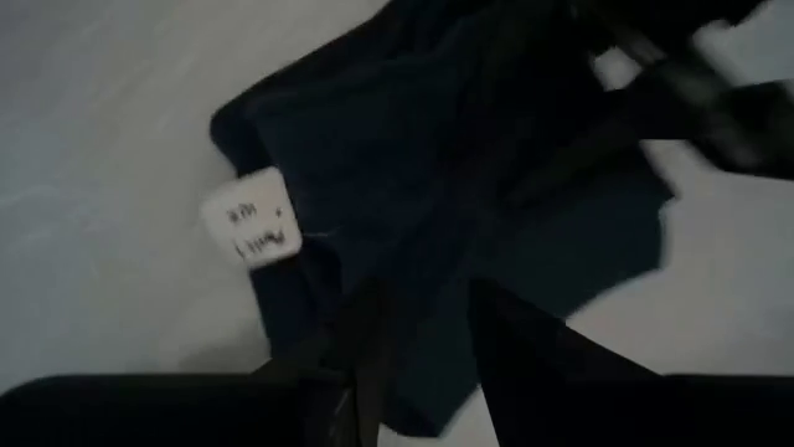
Width of the small white tag greater than 2cm? Reply YES or NO.
YES
Depth reading at the cloth at (401, 123)? In centimetres, please. Answer in a sentence.
Along the camera's viewing axis, the cloth at (401, 123) is 19.8cm out.
How far away from the viewer does the small white tag sit? In centimetres, please. Answer in a sentence.
Seen from the camera, the small white tag lies at a depth of 19.2cm.
